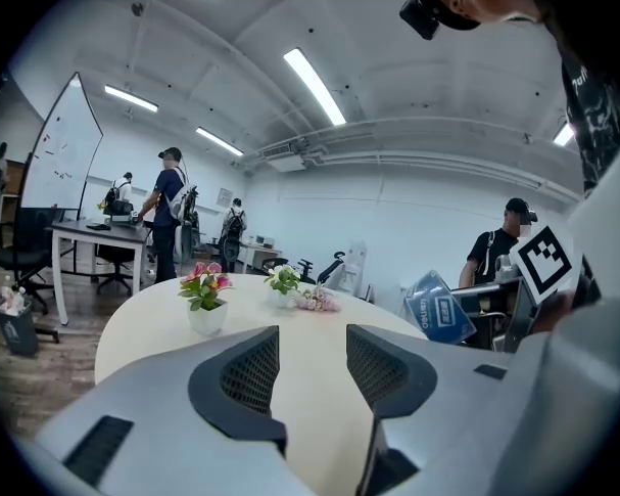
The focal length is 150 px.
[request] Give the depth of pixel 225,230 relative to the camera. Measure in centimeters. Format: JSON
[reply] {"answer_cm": 284.1}
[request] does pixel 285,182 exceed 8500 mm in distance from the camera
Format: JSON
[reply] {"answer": false}
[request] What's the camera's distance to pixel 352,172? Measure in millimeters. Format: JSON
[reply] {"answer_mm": 3219}
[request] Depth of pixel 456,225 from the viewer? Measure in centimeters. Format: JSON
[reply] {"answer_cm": 206.0}
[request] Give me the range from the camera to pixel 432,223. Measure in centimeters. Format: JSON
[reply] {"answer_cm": 228.0}
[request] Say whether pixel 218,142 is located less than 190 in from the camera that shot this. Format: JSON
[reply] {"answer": true}
